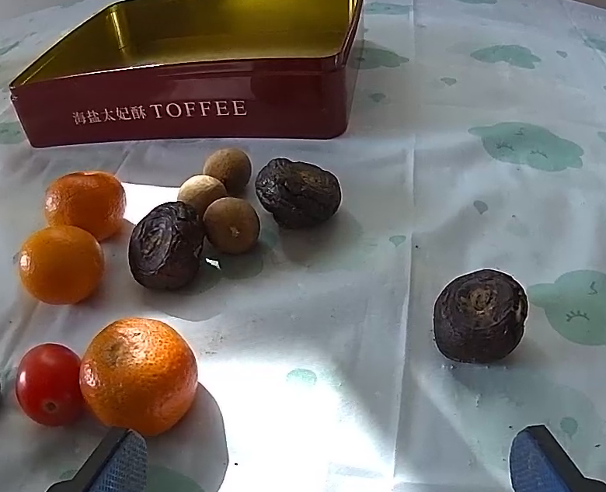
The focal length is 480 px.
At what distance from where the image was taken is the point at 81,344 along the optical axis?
186 mm

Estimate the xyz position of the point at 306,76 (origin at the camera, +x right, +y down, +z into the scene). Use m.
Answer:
(0.001, -0.091, 0.246)

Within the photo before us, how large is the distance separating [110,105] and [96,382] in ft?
0.652

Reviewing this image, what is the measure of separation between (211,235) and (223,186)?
0.029 metres

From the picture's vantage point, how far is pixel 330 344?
0.581ft

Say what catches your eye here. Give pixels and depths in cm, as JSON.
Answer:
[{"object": "tin", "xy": [186, 113], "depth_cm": 27.5}]

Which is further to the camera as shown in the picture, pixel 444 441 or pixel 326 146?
pixel 326 146

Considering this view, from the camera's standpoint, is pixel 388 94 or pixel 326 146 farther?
pixel 388 94

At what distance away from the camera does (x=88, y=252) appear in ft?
0.634

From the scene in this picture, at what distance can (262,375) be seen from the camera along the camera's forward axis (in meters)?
0.171

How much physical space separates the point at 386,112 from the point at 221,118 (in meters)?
0.102

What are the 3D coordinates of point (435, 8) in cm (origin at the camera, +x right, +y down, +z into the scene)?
(13.3, -25.1, 44.3)

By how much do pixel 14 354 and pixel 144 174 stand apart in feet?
0.410

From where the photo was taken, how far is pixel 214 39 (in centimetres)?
39.9

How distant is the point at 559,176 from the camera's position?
9.49 inches

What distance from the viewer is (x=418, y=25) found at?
1.335ft

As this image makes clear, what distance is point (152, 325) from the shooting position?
15.7 centimetres

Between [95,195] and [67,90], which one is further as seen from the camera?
[67,90]
